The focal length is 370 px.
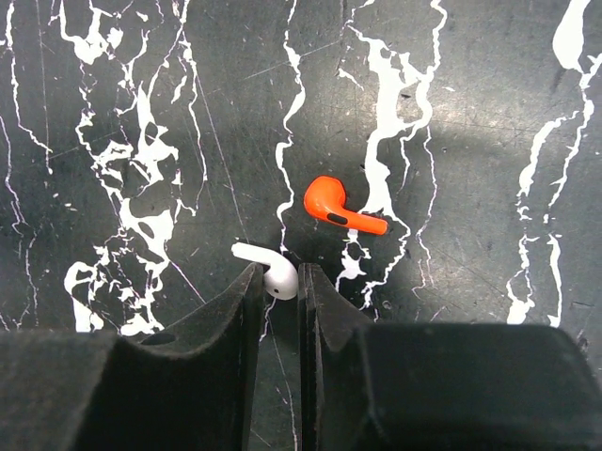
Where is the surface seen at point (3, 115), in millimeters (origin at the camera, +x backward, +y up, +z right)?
(-174, 54, -141)

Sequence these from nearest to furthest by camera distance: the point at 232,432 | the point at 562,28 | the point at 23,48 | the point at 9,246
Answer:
the point at 232,432 < the point at 562,28 < the point at 23,48 < the point at 9,246

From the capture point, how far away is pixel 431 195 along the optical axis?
0.137 m

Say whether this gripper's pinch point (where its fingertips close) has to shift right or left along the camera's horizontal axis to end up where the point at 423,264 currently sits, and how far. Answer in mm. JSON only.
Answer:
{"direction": "right", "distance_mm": 55}

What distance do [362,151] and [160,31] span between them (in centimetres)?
9.5

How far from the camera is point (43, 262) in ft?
0.609

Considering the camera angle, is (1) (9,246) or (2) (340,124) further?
(1) (9,246)

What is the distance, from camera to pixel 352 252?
0.148m

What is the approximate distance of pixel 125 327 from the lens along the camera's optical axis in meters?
0.182

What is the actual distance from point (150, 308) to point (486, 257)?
0.488 feet

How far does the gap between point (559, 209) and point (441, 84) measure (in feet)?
0.198

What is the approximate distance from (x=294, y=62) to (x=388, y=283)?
0.093m

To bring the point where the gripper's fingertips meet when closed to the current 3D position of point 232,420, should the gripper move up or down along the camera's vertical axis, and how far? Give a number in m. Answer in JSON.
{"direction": "down", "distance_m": 0.020}

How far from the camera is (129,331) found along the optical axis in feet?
0.596

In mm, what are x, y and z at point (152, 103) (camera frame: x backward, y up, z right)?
(-155, 53, -63)

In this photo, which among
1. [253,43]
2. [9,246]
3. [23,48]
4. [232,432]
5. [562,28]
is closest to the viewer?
[232,432]

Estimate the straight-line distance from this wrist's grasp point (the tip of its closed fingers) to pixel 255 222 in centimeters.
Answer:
2.3

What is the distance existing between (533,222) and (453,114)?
48 mm

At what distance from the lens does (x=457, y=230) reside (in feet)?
0.452

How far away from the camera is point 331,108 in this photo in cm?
13.9

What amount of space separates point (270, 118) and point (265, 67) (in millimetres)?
19

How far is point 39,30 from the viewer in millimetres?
160

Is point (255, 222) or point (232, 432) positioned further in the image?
point (255, 222)

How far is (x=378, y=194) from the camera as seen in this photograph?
142mm

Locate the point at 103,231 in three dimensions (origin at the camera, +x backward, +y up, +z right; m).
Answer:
(-0.173, -0.001, -0.093)

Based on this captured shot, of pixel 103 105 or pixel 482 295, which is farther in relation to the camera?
pixel 103 105

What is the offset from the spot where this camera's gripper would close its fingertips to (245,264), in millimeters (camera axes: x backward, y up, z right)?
(-11, 1, -16)
